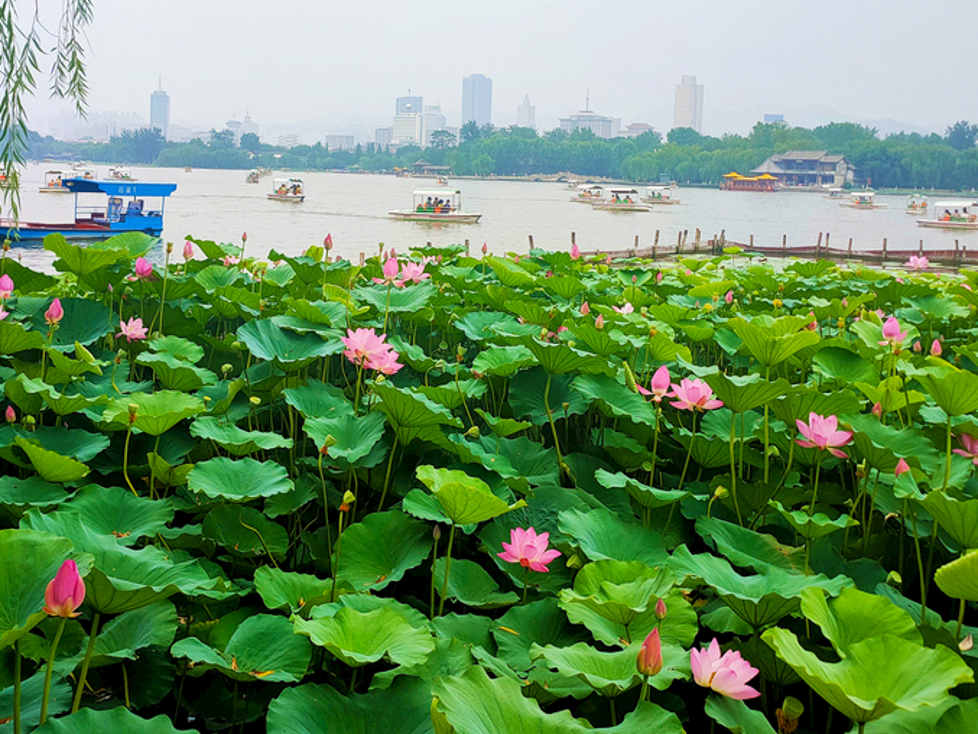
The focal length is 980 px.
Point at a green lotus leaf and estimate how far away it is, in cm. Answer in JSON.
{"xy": [874, 674], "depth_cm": 193.1}
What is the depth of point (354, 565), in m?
2.811
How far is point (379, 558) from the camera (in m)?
2.832
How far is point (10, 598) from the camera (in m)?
1.909
